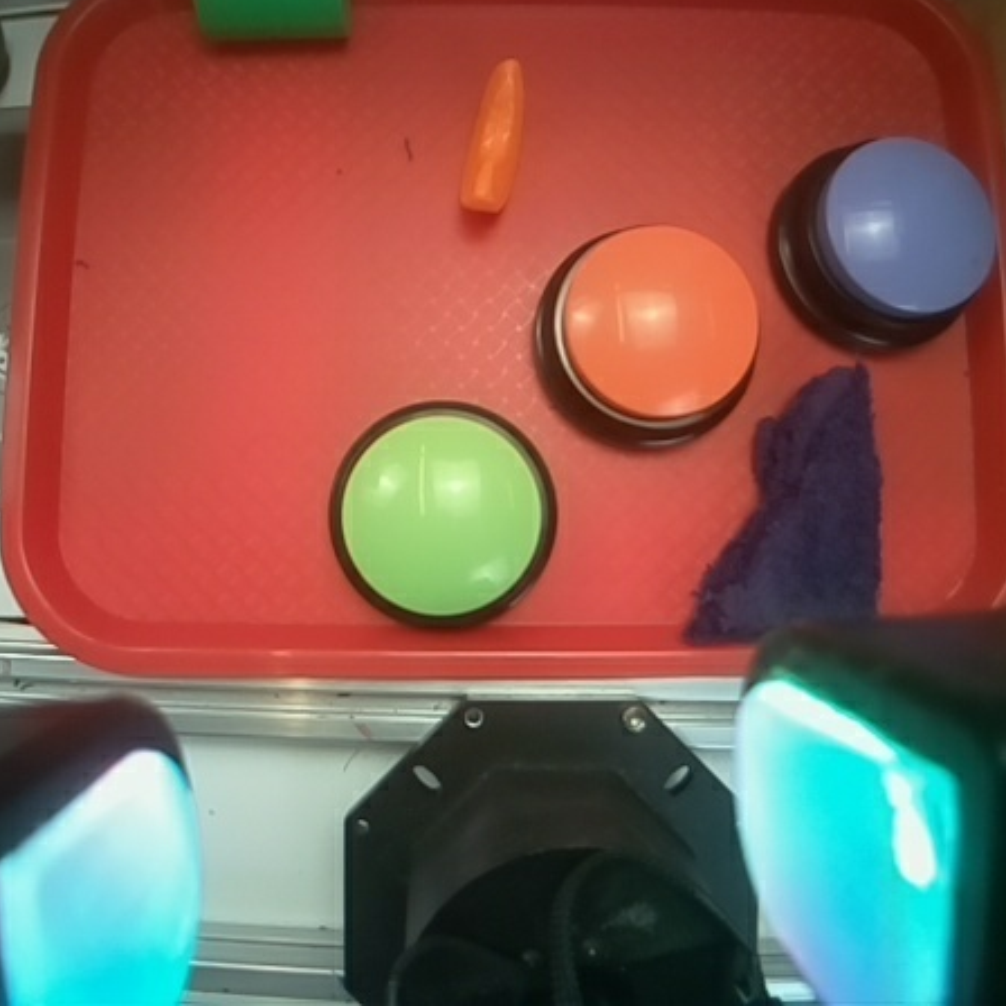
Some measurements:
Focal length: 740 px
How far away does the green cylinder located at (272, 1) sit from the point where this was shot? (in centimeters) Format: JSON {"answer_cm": 29}
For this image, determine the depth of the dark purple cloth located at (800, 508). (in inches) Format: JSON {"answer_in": 11}
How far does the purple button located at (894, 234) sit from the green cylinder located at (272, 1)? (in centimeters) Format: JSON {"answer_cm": 26}
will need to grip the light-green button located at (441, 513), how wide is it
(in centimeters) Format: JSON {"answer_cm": 8}
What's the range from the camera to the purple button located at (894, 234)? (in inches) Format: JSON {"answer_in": 11}
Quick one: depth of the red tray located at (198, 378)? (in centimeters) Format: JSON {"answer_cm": 29}
